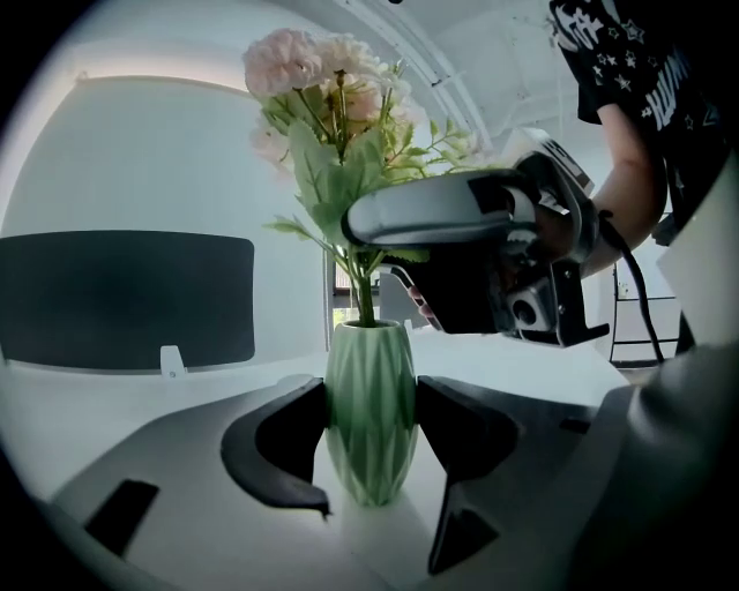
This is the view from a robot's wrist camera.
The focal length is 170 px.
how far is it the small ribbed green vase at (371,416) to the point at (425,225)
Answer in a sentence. I'd say 0.087m.
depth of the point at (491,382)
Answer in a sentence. The camera is 0.228m from the point at (491,382).
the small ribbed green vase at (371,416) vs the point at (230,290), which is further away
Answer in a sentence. It would be the point at (230,290).
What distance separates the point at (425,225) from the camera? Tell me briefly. Approximately 0.069m.
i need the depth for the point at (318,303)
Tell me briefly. 0.575m or so.
